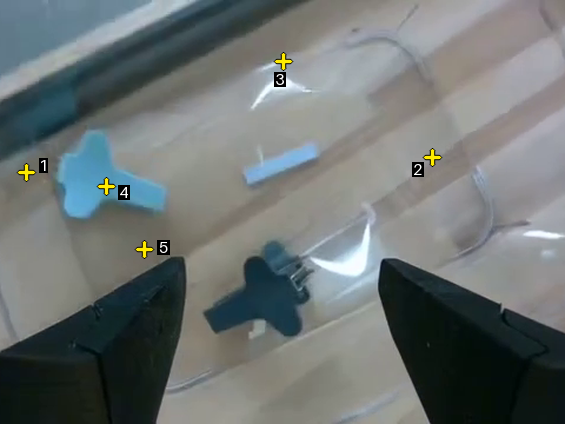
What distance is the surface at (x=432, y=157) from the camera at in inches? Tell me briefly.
Depth: 9.4 inches.

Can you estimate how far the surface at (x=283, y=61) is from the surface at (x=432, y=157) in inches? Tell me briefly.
Somewhere around 4.2 inches.

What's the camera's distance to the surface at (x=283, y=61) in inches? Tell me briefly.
Estimated at 9.1 inches.

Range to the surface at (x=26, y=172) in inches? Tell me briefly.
Around 7.6 inches.

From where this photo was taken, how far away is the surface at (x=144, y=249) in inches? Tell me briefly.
Roughly 7.8 inches.

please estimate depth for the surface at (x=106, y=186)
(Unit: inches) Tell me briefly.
Roughly 6.4 inches.

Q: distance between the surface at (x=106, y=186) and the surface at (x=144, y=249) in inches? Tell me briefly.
Straight line: 1.9 inches.

